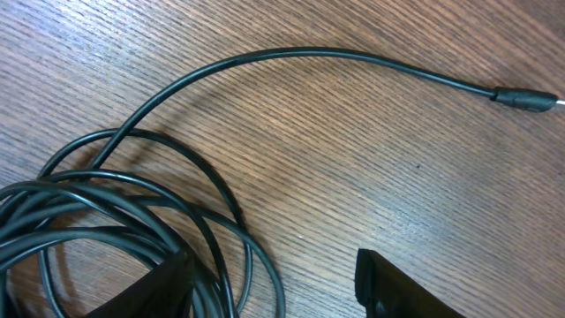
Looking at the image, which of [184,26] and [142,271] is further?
[142,271]

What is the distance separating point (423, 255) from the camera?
142mm

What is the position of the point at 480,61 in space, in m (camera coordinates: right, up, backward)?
(0.087, 0.042, -0.123)

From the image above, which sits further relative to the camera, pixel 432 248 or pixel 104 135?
pixel 432 248

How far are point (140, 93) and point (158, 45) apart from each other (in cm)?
2.1

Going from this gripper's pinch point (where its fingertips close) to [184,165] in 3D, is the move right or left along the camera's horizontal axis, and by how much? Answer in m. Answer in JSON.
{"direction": "left", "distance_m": 0.041}

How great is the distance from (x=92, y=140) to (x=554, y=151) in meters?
0.21

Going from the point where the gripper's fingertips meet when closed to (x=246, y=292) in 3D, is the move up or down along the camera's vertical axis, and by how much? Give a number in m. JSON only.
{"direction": "down", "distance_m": 0.030}

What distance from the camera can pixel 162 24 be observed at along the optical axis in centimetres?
11.2

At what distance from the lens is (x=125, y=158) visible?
122 millimetres

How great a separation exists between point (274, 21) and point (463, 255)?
14.4 centimetres

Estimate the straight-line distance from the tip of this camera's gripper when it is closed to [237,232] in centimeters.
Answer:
3.8

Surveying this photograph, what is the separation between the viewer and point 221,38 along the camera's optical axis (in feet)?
0.38

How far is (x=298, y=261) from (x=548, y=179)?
12.7cm

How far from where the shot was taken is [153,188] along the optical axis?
117 millimetres

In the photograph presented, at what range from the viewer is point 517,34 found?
0.12 metres

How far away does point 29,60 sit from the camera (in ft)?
0.37

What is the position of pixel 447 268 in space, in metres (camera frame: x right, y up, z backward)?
(0.085, -0.056, -0.144)

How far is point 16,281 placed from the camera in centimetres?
13.1

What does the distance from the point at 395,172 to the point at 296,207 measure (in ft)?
0.16

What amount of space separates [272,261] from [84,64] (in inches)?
4.59

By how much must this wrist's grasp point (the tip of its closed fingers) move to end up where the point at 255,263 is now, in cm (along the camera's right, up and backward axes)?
(-1.1, -1.6, -4.2)

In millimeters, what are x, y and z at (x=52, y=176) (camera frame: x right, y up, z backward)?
(-90, -7, -112)

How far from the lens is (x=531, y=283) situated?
14.9cm

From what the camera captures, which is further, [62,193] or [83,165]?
[83,165]
